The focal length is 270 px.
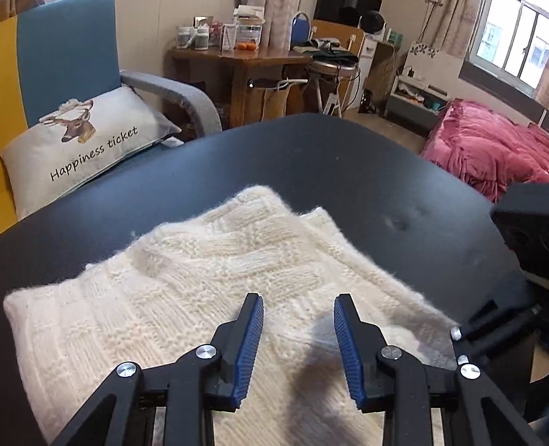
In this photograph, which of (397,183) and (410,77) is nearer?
(397,183)

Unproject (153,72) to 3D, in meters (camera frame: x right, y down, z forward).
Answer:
(-0.653, -0.784, 1.158)

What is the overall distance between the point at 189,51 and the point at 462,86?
2.475m

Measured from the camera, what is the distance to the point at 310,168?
1.316 ft

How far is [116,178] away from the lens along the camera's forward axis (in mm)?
330

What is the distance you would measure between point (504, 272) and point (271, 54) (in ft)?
4.198

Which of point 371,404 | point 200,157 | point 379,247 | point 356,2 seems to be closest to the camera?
point 371,404

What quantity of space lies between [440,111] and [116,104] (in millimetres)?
2547

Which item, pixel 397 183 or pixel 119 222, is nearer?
pixel 119 222

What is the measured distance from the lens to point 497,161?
0.654 m

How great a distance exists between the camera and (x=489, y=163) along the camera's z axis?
0.657 m

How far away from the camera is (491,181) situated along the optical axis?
0.642 meters

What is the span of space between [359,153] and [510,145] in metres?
0.931

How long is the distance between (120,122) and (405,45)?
284.0 centimetres

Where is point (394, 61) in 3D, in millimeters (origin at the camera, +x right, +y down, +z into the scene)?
(1197, -1698, 2234)

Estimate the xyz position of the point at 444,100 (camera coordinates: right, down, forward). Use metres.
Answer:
(1.631, -1.221, 2.051)

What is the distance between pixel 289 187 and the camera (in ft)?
1.173

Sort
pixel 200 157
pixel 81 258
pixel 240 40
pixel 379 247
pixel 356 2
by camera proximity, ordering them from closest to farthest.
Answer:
pixel 81 258
pixel 379 247
pixel 200 157
pixel 240 40
pixel 356 2

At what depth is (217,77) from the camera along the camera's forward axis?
1.319 meters

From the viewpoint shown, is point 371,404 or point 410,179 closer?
point 371,404

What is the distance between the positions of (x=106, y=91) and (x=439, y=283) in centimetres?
110.9

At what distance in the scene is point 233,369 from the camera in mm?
75

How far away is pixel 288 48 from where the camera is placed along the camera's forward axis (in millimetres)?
1440
